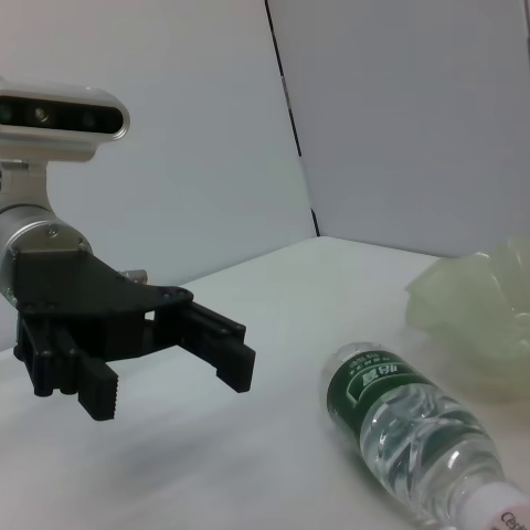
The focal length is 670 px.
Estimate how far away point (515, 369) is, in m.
0.409
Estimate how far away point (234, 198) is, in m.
0.924
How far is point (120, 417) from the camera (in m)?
0.564
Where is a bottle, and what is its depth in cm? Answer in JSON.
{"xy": [405, 436], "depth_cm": 33.7}
